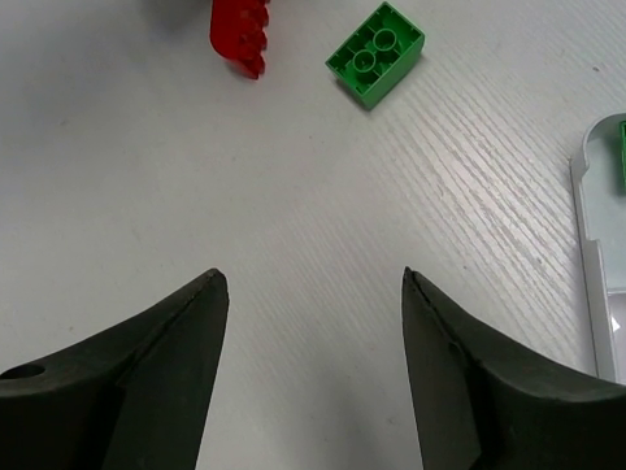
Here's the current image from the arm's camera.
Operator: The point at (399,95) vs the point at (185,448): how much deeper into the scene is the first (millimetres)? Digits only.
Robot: 181
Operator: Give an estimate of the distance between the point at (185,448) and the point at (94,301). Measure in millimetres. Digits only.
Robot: 261
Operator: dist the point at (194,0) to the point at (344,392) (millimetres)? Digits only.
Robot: 272
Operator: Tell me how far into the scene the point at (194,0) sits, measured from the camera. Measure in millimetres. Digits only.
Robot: 343
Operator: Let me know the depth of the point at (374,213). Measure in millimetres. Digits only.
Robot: 290
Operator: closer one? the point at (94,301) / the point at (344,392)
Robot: point at (344,392)
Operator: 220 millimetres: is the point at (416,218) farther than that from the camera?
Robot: yes
